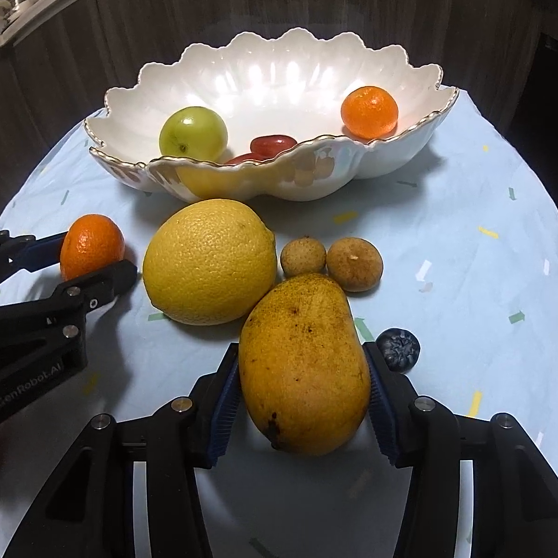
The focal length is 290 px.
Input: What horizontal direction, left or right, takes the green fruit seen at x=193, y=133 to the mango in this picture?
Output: right
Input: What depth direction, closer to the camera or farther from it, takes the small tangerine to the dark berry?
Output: closer
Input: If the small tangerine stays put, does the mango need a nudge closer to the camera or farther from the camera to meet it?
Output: farther
